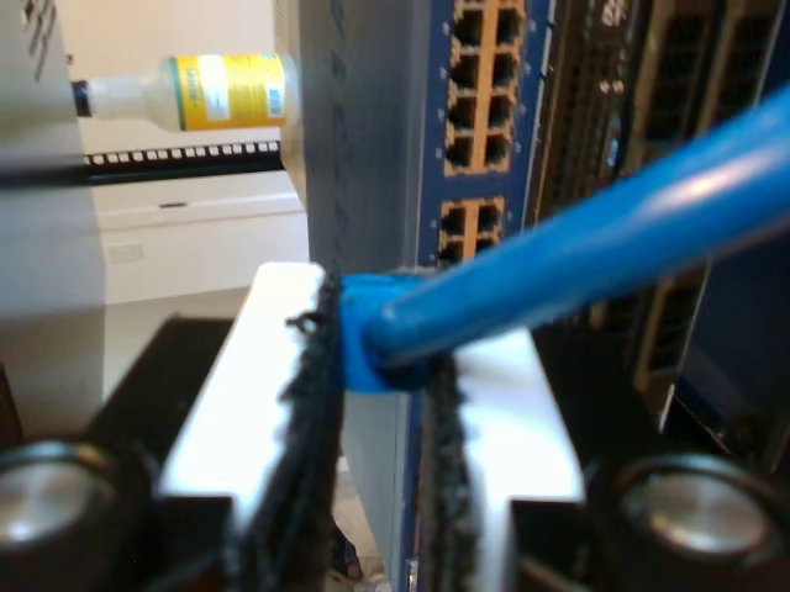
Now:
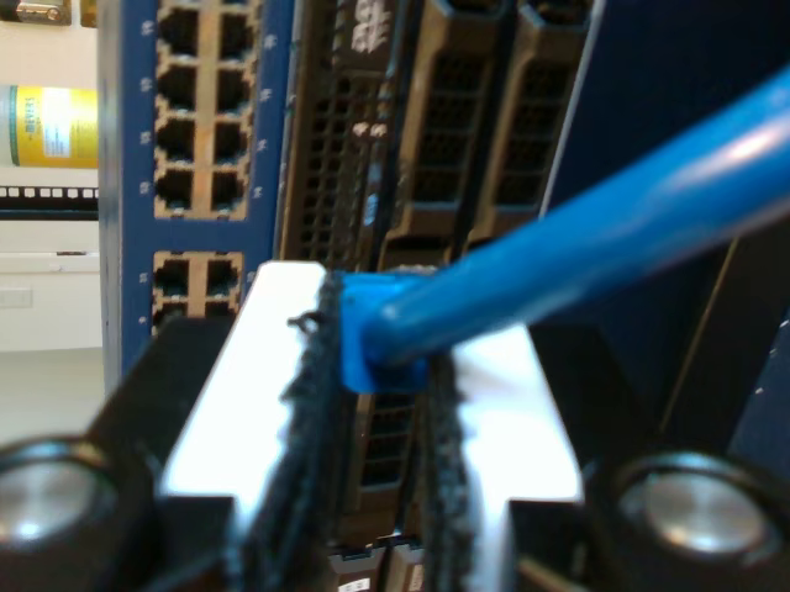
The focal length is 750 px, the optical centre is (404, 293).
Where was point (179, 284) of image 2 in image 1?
[457, 226]
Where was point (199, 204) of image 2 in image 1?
[476, 162]
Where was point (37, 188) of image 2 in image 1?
[184, 149]
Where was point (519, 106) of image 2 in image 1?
[730, 53]
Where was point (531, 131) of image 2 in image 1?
[739, 72]
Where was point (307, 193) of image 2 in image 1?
[562, 143]
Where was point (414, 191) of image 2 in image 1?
[646, 133]
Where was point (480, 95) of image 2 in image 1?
[700, 48]
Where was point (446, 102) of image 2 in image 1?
[670, 57]
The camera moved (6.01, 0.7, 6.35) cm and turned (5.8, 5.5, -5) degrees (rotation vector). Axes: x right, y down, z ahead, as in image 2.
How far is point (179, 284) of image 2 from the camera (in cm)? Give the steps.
Match in image 1: (457, 226)
Lens distortion: small
Without the rotation = (457, 226) rotated by (-5.8, -5.5, 5) degrees = (387, 304)
Shift in x = 387 - 179 = 208 px
Pixels from centre = 387 - 404 = -17 px
Depth = (focal length * move right - pixels from centre * move ahead) / shift = (750 * 6.01 - (-17) * 6.35) / 208 = (4507.5 - (-107.95)) / 208 = 4615.45 / 208 = 22.2 cm
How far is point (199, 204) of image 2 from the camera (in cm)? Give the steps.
Match in image 1: (476, 162)
Lens distortion: small
Without the rotation = (476, 162) rotated by (-5.8, -5.5, 5) degrees = (411, 243)
Shift in x = 411 - 199 = 212 px
Pixels from centre = 411 - 404 = 7 px
Depth = (focal length * move right - pixels from centre * move ahead) / shift = (750 * 6.01 - 7 * 6.35) / 212 = (4507.5 - 44.45) / 212 = 4463.05 / 212 = 21.1 cm
